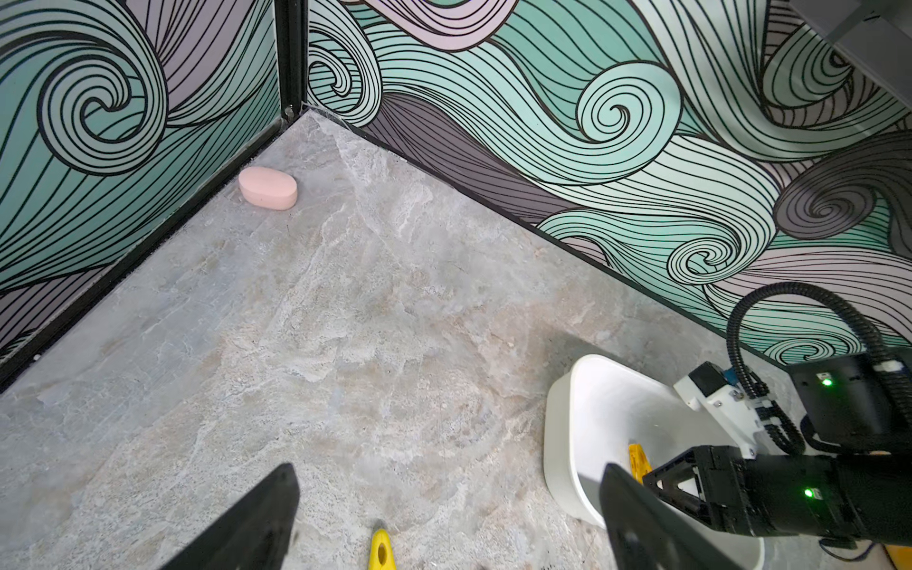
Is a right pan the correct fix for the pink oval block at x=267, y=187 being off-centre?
no
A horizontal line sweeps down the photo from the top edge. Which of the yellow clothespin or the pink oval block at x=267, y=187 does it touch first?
the pink oval block
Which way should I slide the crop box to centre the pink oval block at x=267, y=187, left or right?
left
